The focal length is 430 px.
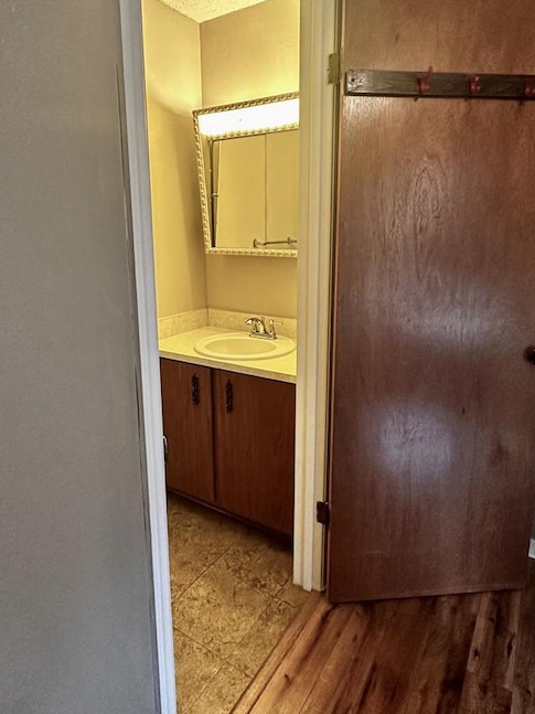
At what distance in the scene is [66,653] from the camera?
75 centimetres

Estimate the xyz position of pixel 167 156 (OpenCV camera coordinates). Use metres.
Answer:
(-0.51, -1.01, 2.08)

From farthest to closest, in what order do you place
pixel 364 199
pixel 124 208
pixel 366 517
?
pixel 366 517
pixel 364 199
pixel 124 208

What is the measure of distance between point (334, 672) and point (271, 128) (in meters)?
2.15

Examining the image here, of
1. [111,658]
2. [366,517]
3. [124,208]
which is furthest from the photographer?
[366,517]

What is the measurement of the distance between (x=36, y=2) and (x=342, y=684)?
5.84 feet

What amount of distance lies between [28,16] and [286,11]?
1819 mm

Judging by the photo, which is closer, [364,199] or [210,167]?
[364,199]

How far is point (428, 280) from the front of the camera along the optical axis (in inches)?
54.2

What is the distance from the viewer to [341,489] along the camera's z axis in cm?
156

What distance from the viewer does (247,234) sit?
2167mm

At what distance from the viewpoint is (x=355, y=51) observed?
116 centimetres

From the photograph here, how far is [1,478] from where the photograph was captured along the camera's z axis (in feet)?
1.95

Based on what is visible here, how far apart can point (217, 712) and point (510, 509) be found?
46.3 inches

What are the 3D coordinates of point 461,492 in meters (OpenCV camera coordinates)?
(0.70, 0.48, 1.63)

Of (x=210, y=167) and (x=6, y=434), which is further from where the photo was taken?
(x=210, y=167)

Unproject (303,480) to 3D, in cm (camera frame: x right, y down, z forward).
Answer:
(13, 45, 165)

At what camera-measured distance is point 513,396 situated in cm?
153

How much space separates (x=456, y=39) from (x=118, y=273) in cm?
121

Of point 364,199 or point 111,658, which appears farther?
point 364,199

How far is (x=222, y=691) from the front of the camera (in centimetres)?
140

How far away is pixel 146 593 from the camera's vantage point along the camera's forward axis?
2.97 ft

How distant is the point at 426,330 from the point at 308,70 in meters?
0.90
